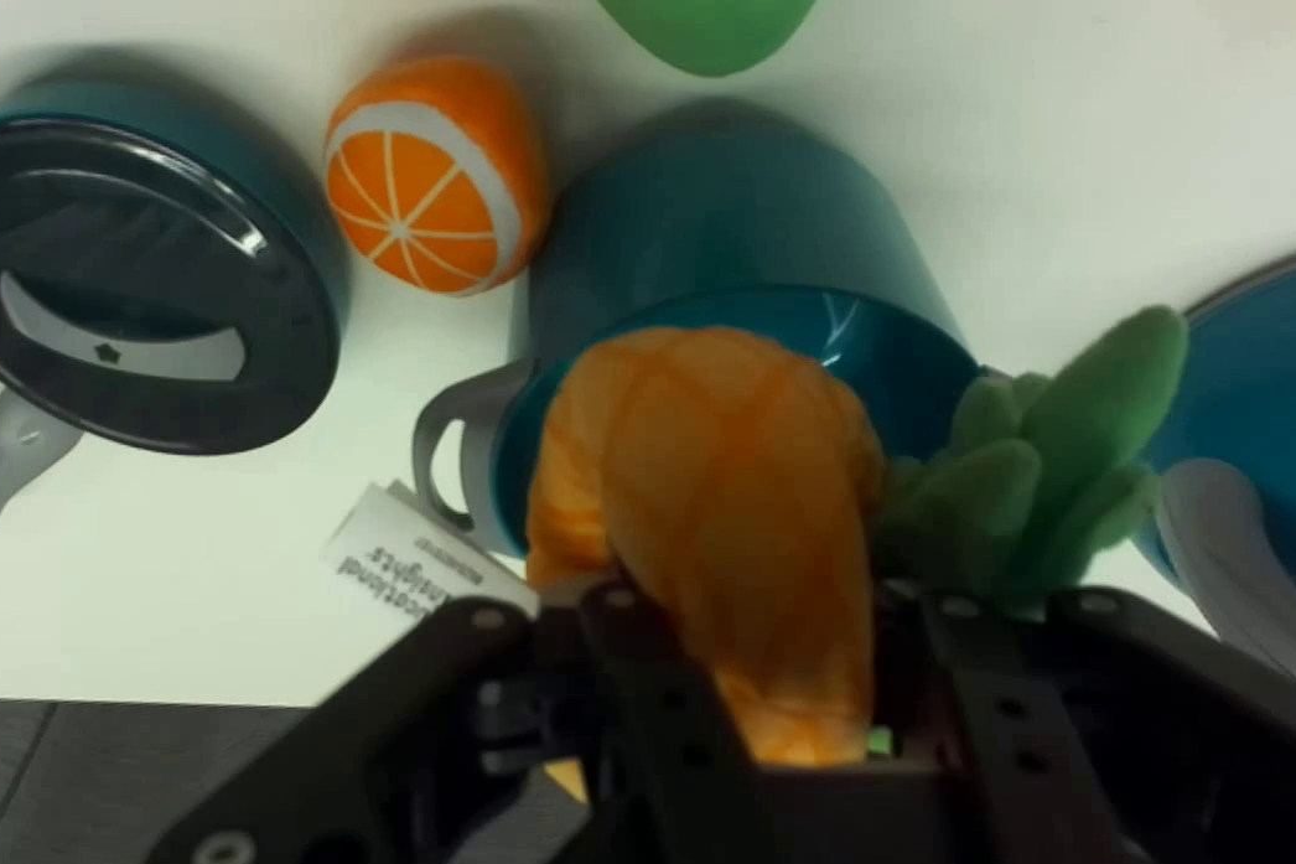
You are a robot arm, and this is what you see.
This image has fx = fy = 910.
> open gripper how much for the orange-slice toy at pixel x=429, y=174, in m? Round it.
0.05 meters.
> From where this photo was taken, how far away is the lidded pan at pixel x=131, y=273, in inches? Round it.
9 inches.
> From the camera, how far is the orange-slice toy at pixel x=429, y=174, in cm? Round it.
20 centimeters.
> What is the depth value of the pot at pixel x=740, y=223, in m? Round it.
0.19 meters.
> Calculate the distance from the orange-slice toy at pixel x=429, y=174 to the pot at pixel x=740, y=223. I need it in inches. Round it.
3 inches.
